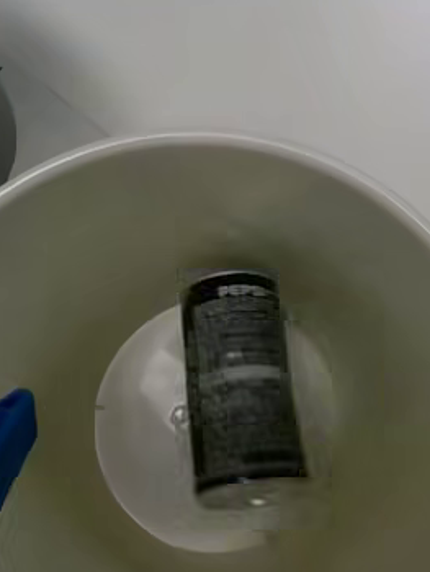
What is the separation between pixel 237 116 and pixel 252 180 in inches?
9.25

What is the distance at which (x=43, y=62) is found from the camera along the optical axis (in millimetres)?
457

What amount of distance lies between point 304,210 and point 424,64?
0.278 m

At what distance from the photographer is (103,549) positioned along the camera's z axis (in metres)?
0.327

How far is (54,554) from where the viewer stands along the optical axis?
0.295 meters

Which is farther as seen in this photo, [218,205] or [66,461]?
[66,461]

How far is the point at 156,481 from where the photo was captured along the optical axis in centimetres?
38.5

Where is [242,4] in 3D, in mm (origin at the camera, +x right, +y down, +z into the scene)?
(20, -209, 458)

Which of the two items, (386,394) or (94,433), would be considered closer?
(386,394)

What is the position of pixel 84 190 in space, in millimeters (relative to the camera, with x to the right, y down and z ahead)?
(-45, -34, 224)

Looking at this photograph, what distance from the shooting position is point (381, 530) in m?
0.270

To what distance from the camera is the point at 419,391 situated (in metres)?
0.255

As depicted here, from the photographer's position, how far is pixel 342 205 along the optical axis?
215mm

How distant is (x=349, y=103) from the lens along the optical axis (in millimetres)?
444

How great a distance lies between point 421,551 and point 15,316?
17.8 cm

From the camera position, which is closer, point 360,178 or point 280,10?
point 360,178

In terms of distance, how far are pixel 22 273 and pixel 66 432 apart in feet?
0.440
